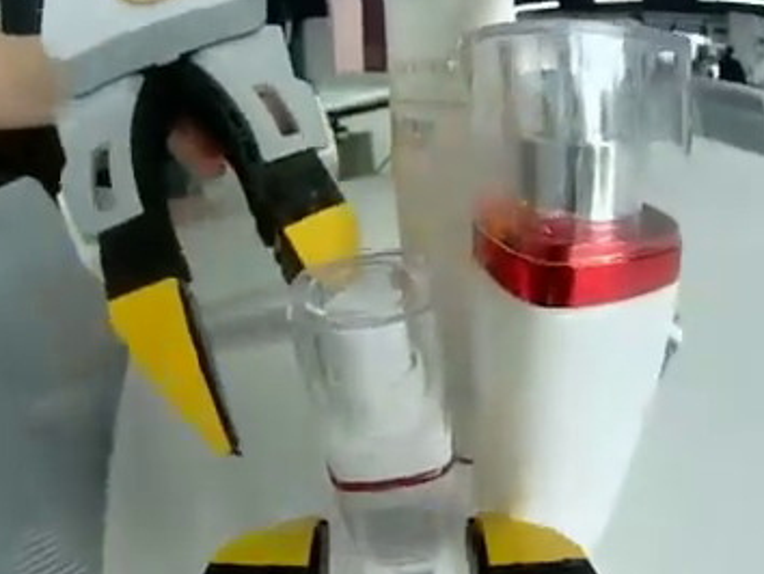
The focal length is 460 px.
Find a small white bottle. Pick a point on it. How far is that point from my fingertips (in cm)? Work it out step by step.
Where the fingertips would meet: at (436, 507), depth ~ 12.8 cm
Small white bottle: at (365, 329), depth ~ 7.9 cm
Forward = object depth - fingertip depth = 7.9 - 12.8 = -4.9 cm
Right of the fingertips ~ -1.7 cm
Down from the fingertips ~ -5.4 cm
Total distance = sqrt(forward**2 + right**2 + down**2) = sqrt((-4.9)**2 + (-1.7)**2 + (-5.4)**2) = 7.5 cm
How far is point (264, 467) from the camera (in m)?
0.206
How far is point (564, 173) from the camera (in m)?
0.073
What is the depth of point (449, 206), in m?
0.115
